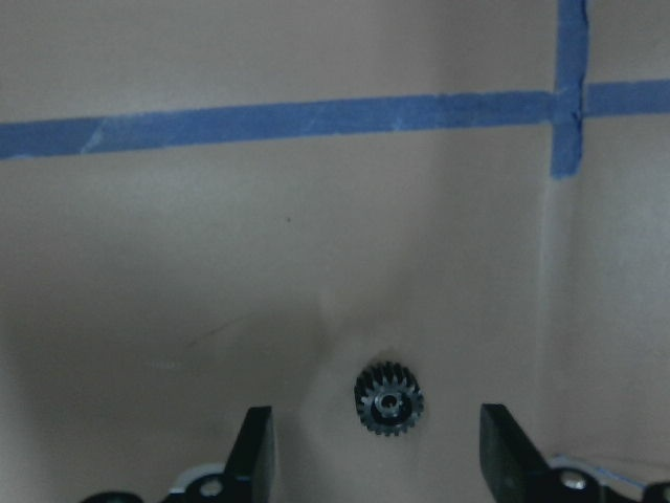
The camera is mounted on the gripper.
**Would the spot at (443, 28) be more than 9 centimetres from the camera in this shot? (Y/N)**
Y

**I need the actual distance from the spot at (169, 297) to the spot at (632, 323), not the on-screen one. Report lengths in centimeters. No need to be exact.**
My estimate is 16 centimetres.

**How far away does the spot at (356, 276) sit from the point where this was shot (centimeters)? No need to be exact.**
Roughly 16 centimetres.

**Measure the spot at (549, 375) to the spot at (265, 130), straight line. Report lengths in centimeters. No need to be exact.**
Approximately 13 centimetres.

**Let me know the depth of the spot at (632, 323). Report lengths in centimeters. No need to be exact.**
Its depth is about 17 centimetres.

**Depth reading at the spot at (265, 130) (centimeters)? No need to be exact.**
Roughly 14 centimetres from the viewpoint.

